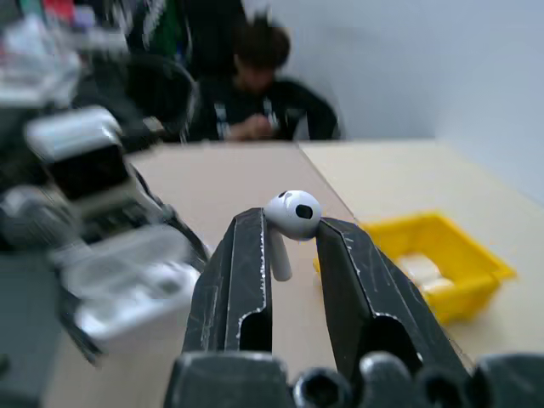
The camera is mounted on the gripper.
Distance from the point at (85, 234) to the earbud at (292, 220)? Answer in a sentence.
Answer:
In the real scene, the earbud at (292, 220) and the point at (85, 234) are separated by 6.7 in, point to point.
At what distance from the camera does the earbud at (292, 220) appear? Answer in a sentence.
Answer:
The earbud at (292, 220) is at a depth of 3.7 in.
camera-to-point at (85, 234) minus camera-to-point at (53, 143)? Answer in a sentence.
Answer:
The camera's distance to the point at (85, 234) is greater than its distance to the point at (53, 143) by 1.5 in.
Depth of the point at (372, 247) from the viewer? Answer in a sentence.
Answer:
From the look of it, the point at (372, 247) is 2.9 in from the camera.
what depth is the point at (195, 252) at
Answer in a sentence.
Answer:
The point at (195, 252) lies at roughly 7.2 in from the camera.
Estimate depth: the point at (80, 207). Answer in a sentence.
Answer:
From where the picture was taken, the point at (80, 207) is about 8.0 in away.
